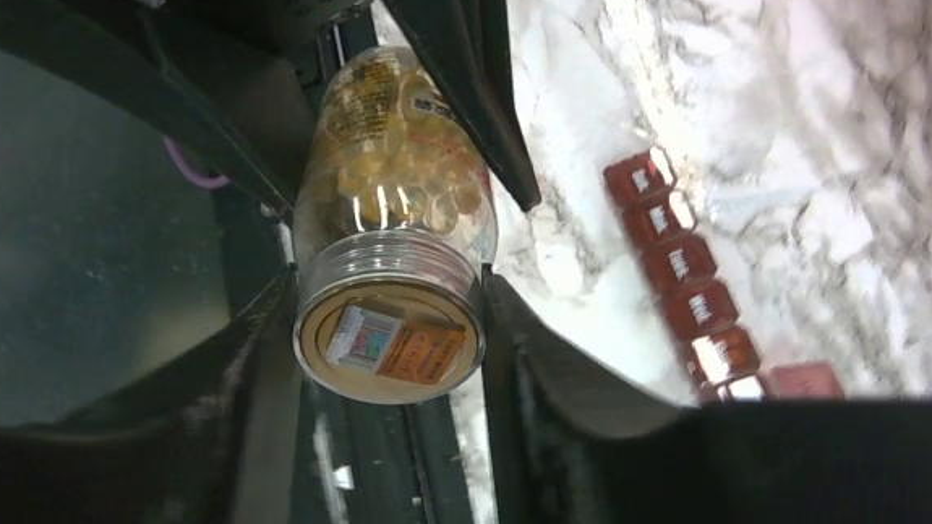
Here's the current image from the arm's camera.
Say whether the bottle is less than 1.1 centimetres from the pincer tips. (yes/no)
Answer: no
